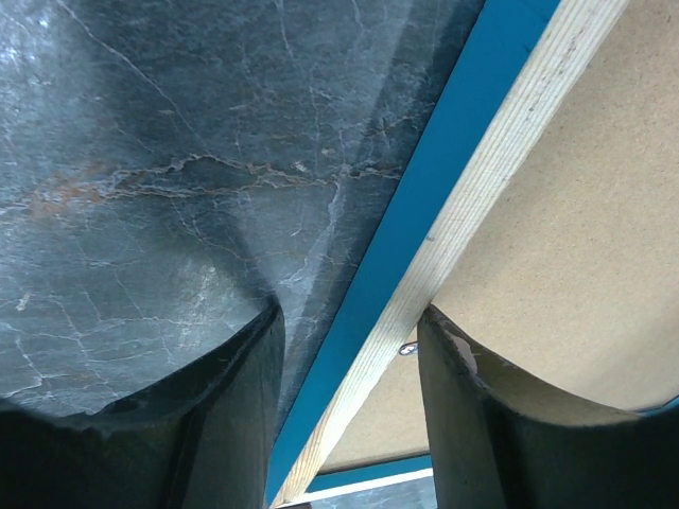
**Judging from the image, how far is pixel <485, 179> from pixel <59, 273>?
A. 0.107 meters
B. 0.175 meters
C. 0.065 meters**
A

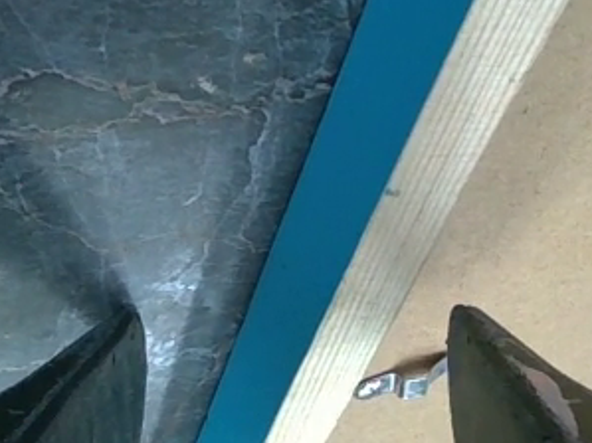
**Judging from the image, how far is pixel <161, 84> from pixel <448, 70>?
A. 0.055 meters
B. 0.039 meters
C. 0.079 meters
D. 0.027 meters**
B

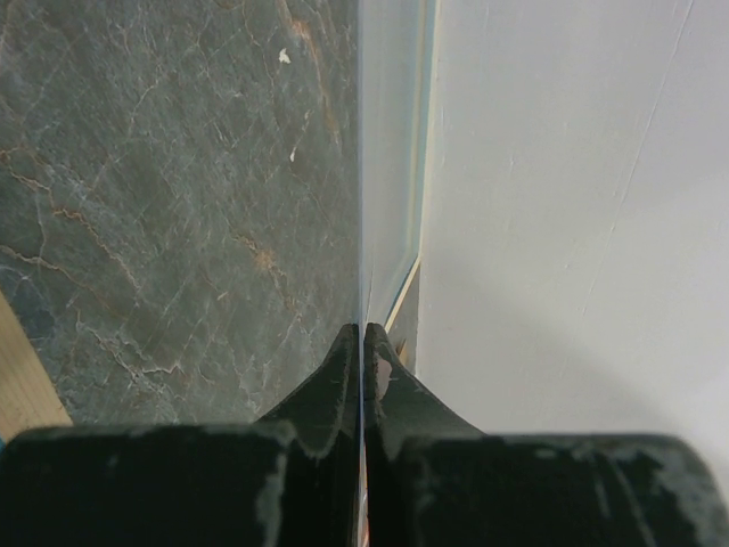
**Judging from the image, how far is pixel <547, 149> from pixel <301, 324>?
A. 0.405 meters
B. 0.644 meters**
A

